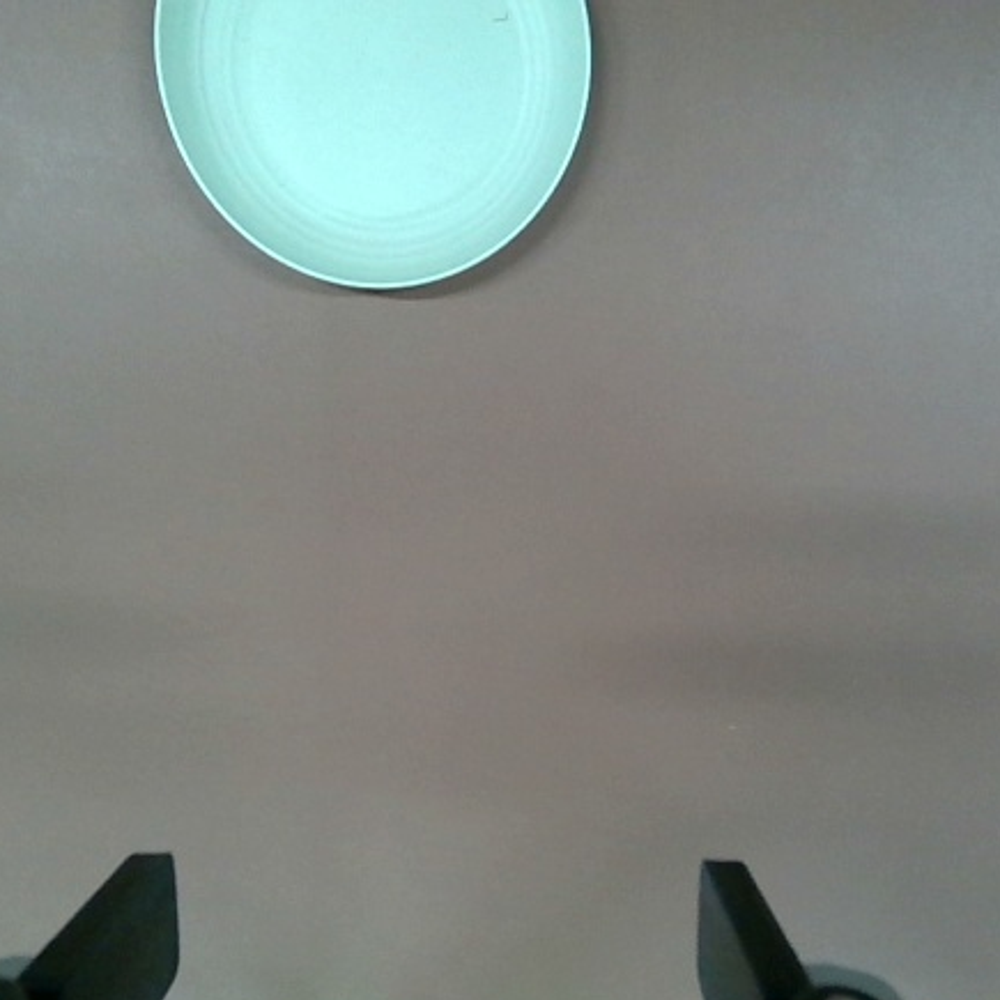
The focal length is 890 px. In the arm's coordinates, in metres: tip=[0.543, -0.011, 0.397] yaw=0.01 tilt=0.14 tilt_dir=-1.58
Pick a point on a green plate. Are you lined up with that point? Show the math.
Green plate: at (375, 127)
Where the gripper would land: (481, 489)
Gap right in the image ~ -0.055 m
Gap up in the image ~ 0.204 m
Image right, in the arm's axes = (cos(yaw), sin(yaw)) = (cos(0.01), sin(0.01)) = (1.000, 0.010)
Image up, in the arm's axes = (-sin(yaw), cos(yaw)) = (-0.010, 1.000)
Move = gap right * image right + gap up * image up = -0.055 * (1.000, 0.010) + 0.204 * (-0.010, 1.000) = (-0.057, 0.203) m
Goal = tip + move = (0.543, -0.011) + (-0.057, 0.203) = (0.486, 0.192) m
Distance to move = sqrt((-0.057)**2 + 0.203**2) = 0.211 m
Lined up (within 0.02 m)? 0.211 >= 0.02, so no
